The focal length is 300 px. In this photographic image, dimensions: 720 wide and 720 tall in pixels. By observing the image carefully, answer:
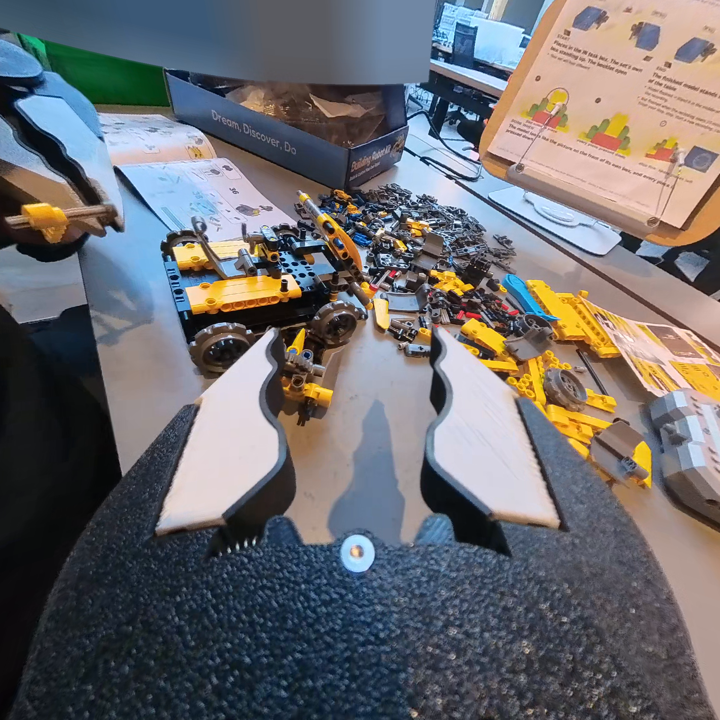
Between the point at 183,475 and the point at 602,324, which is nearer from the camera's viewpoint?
the point at 183,475

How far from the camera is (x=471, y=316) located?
305mm

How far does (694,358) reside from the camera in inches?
13.56

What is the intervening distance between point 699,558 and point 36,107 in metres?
0.478

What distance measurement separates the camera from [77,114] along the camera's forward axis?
182 mm

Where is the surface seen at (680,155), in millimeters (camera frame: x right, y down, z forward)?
(417, -266, 392)

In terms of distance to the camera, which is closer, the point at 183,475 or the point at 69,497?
the point at 183,475

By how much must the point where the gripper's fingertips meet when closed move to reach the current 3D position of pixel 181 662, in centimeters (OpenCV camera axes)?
(-2.3, 5.4, -11.3)

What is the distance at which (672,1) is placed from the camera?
37.4cm

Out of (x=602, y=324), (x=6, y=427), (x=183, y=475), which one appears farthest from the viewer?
(x=602, y=324)

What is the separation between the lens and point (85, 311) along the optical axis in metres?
0.345

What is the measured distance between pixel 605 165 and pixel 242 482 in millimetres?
592

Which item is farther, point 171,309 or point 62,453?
point 171,309

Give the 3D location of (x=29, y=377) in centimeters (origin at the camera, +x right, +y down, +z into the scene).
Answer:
(-19.5, 1.0, 17.8)

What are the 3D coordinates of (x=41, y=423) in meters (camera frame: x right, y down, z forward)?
(-0.178, 0.036, 0.169)

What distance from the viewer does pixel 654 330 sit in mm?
368

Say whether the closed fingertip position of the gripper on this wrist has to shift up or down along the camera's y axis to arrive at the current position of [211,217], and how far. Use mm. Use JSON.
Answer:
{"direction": "up", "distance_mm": 140}

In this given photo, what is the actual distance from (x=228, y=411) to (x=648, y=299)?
56.7 centimetres

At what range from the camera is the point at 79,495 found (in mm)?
171

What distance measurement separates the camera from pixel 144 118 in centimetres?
45.2

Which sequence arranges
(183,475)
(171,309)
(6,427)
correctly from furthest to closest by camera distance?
(171,309)
(6,427)
(183,475)

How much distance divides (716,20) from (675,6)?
0.048 meters

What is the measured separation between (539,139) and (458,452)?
0.555 m

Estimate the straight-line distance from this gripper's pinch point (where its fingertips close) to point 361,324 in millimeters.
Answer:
116

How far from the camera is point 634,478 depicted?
0.218 metres

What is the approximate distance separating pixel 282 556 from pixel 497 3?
715.6 cm

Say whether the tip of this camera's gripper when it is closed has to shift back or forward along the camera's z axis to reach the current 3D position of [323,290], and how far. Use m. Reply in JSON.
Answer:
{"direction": "forward", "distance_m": 0.080}
